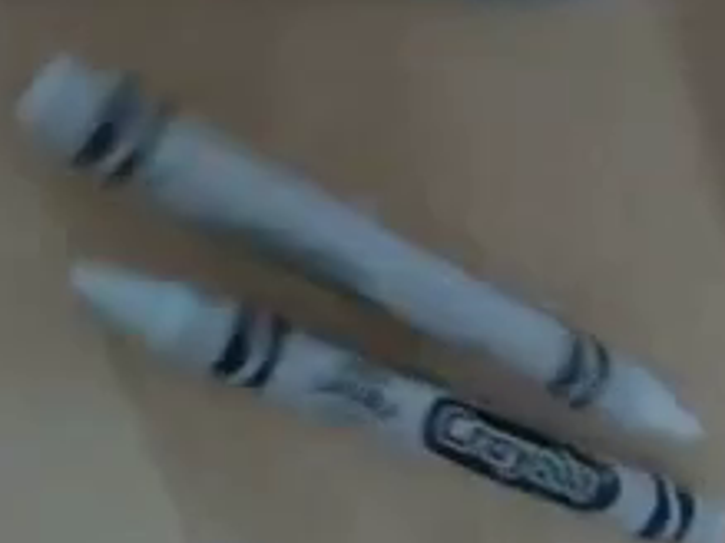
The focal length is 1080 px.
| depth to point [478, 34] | 4.8 inches |
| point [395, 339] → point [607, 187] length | 1.2 inches |
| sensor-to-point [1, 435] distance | 4.9 inches |
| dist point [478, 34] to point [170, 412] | 2.2 inches |
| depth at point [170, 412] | 5.0 inches |
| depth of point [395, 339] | 5.2 inches |
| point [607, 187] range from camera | 5.2 inches |
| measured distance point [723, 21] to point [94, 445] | 3.5 inches |
